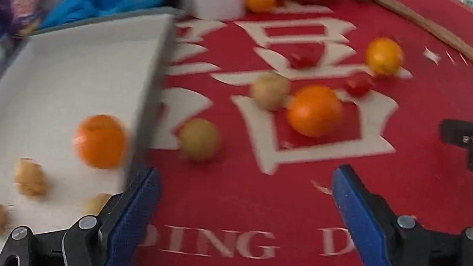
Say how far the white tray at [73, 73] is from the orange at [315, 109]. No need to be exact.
roughly 24 centimetres
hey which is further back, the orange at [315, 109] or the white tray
I think the white tray.
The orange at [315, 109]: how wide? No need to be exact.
About 3 centimetres across.
